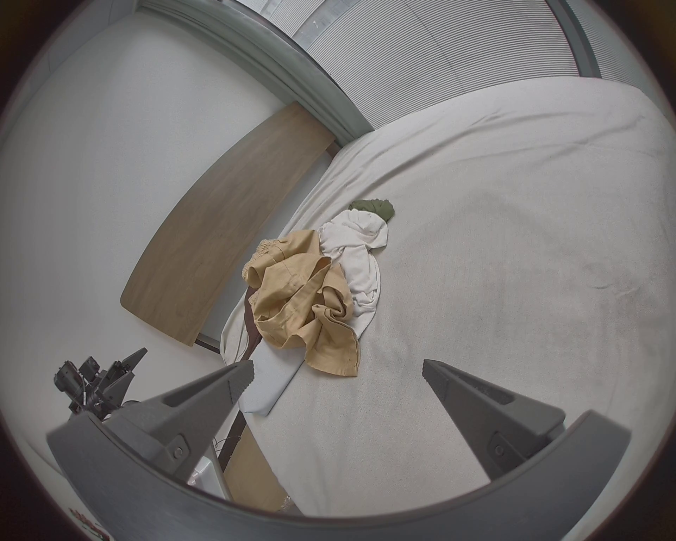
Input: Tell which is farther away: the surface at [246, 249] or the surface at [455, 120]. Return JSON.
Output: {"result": "surface at [246, 249]"}
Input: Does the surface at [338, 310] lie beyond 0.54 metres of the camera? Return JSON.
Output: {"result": false}
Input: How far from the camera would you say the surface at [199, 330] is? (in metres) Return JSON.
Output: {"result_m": 0.667}
